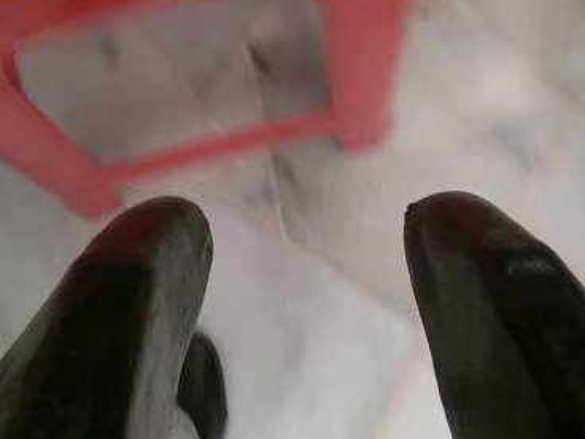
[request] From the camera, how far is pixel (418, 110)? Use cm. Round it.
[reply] It's about 67 centimeters away.
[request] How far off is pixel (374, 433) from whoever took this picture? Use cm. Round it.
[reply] The depth is 66 centimeters.
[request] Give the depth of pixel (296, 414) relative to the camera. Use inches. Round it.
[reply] It's about 26 inches away.
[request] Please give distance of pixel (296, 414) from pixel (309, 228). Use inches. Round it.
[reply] Roughly 7 inches.
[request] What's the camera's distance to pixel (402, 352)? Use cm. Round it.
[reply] I'd estimate 66 centimeters.
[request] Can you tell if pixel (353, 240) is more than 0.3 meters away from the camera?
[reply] Yes.
